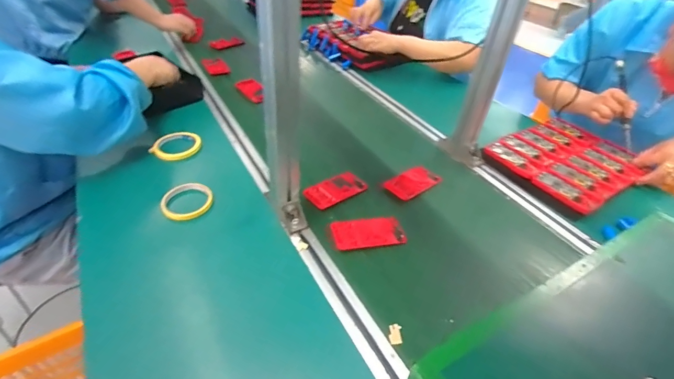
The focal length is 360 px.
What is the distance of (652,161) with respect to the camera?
774 millimetres

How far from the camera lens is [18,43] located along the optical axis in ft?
3.38

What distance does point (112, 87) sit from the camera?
2.175ft

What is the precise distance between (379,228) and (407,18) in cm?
95.1

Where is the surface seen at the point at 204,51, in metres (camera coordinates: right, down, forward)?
(-0.461, -0.479, 1.246)

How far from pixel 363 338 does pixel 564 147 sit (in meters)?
0.68

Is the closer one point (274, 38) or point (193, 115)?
point (274, 38)

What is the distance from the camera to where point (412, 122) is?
92.8 cm

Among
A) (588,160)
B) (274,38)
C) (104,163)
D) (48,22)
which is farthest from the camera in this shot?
(48,22)

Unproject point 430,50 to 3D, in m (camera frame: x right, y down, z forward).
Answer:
(0.286, -0.424, 1.094)

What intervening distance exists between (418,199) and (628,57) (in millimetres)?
673

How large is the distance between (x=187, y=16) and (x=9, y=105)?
775 mm

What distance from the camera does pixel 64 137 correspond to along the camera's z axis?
2.127 ft

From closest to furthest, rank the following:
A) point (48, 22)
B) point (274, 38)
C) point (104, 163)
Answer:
1. point (274, 38)
2. point (104, 163)
3. point (48, 22)

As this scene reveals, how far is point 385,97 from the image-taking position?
3.451 feet

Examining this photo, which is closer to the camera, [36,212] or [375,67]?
[36,212]

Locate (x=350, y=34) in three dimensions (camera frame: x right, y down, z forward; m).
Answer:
(0.048, -0.535, 1.240)

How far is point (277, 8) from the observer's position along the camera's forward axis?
1.366 ft

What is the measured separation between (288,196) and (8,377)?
763 mm

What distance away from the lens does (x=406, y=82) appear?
3.926 feet

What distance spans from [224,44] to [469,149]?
95.0 cm

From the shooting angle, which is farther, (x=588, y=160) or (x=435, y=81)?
(x=435, y=81)

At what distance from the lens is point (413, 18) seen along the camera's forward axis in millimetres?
1264
